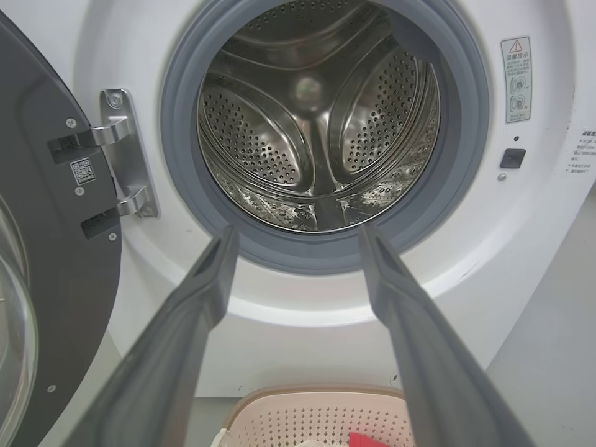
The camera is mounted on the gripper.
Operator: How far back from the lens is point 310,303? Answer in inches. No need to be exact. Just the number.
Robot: 18
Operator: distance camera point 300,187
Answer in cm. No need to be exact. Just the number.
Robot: 78
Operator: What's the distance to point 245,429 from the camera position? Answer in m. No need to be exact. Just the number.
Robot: 0.45
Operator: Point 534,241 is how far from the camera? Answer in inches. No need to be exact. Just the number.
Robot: 14
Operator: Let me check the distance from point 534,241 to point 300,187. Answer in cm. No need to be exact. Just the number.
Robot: 52
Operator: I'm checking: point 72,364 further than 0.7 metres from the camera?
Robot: No
